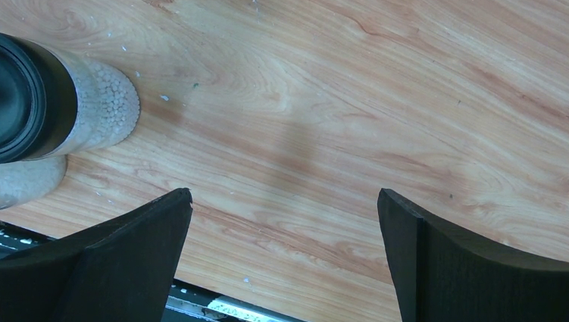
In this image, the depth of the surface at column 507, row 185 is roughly 0.28m.
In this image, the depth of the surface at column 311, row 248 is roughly 0.28m.
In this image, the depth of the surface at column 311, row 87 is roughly 0.26m.
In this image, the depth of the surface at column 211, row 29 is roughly 0.25m.
